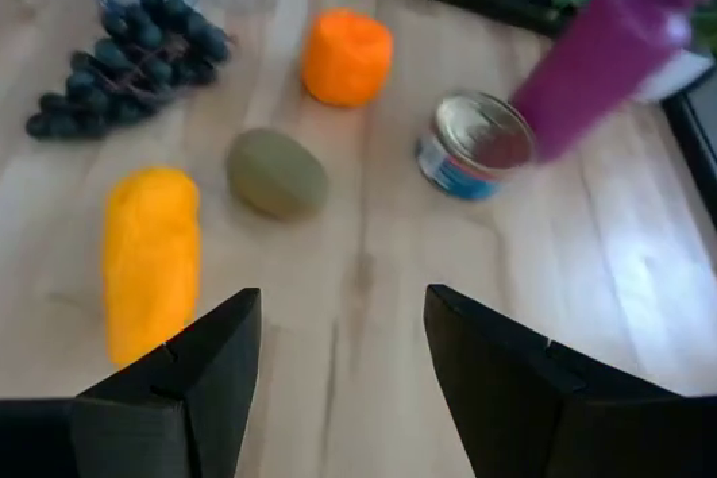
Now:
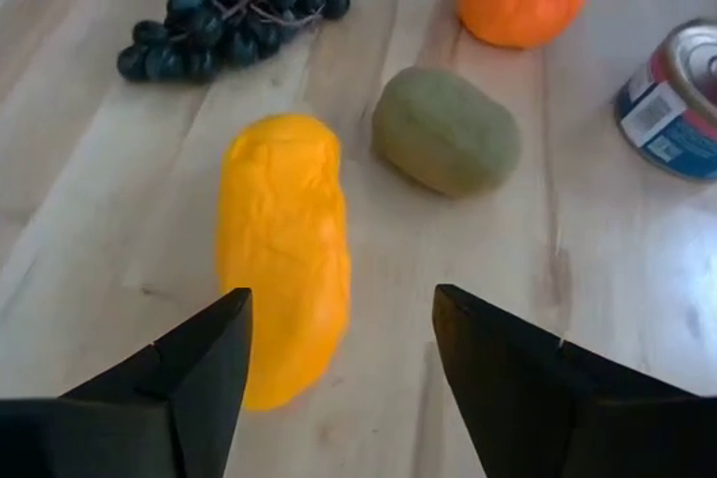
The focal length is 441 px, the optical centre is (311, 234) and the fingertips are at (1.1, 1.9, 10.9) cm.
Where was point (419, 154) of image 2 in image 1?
[257, 192]
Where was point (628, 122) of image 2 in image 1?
[421, 160]
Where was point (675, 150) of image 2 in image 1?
[448, 181]
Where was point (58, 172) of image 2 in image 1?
out of view
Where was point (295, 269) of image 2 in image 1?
[153, 278]
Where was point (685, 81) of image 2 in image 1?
[448, 135]
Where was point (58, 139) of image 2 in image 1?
out of view
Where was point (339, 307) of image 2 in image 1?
[184, 301]
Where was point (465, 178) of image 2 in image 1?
[291, 209]
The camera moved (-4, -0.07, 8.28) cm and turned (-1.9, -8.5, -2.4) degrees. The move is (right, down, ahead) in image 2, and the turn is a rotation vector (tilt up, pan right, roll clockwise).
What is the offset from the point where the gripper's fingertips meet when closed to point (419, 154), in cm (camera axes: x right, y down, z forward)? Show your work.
Match in image 1: (257, 192)
Lens distortion: small
Corrected for the turn = (257, 192) rotated by (1.9, 8.5, 2.4) degrees = (325, 177)
Disparity in x = 325 − 419 = -94 px
Pixels from centre = 325 − 311 = 14 px
Depth = (focal length × move right − pixels from centre × move ahead) / disparity = (441 × (-4) − 14 × 8.28) / (-94) = (-1764 − 115.92) / (-94) = -1879.92 / (-94) = 20.0 cm
Right of the camera = (x − centre x) × depth / focal length = (419 − 311) × 20.0 / 441 = 4.9 cm
Down from the camera = (y − centre y) × depth / focal length = (154 − 234) × 20.0 / 441 = -3.6 cm
From the fingertips = (right, down, depth) − fingertips = (4.9, -3.6, 20.0) − (1.1, 1.9, 10.9) = (3.8, -5.5, 9.1) cm
Is that point where the fingertips would close? no
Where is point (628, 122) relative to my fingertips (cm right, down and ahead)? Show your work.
Match in image 1: (421, 160)
Lens distortion: small
Corrected for the turn = (421, 160) rotated by (1.9, 8.5, 2.4) degrees = (498, 147)
Disparity in x = 498 − 628 = -130 px
Pixels from centre = 498 − 311 = 187 px
Depth = (focal length × move right − pixels from centre × move ahead) / disparity = (441 × (-4) − 187 × 8.28) / (-130) = (-1764 − 1548.36) / (-130) = -3312.36 / (-130) = 25.5 cm
Right of the camera ≈ 18.6 cm
Down from the camera ≈ -6.6 cm
From the fingertips = (right, down, depth) − fingertips = (18.6, -6.6, 25.5) − (1.1, 1.9, 10.9) = (17.5, -8.5, 14.6) cm
Is that point where the fingertips would close? no
